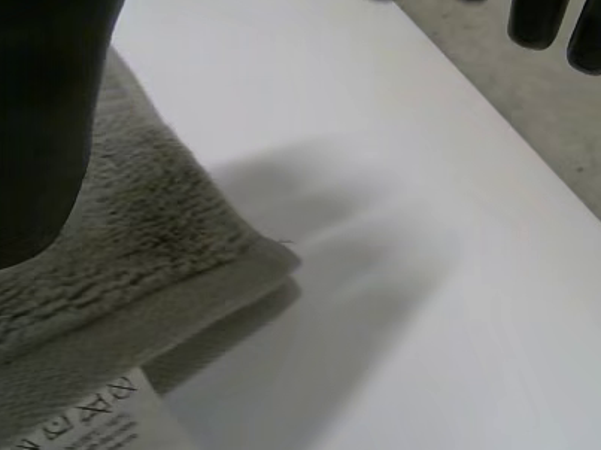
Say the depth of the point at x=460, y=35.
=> 53 centimetres
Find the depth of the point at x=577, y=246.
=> 43 centimetres
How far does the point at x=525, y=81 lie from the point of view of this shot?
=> 51 centimetres
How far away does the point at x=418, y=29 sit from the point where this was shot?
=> 54 centimetres
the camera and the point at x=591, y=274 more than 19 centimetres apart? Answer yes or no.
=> Yes
